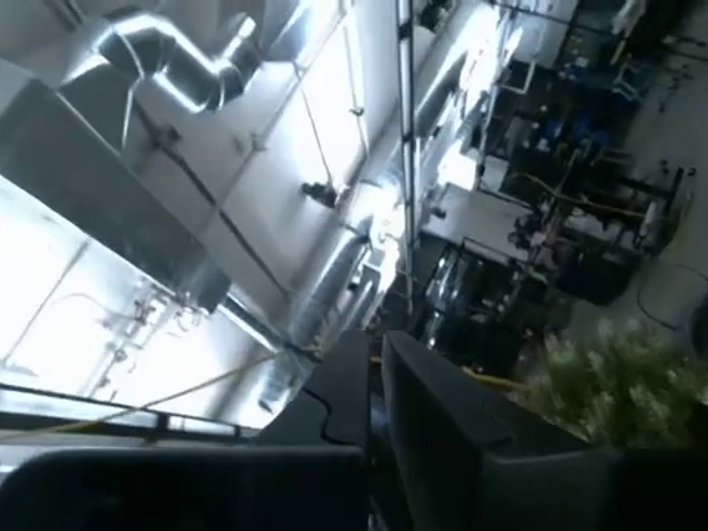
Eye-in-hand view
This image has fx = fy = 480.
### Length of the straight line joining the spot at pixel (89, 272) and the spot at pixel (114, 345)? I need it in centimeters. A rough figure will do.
49 centimeters.

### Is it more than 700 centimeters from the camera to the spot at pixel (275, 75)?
No.

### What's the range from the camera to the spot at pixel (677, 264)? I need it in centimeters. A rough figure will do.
366 centimeters.

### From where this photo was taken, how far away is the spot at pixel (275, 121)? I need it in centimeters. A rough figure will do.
309 centimeters.

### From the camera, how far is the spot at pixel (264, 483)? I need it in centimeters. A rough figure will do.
4 centimeters.

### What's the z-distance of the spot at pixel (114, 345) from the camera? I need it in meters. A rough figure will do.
2.48 meters.

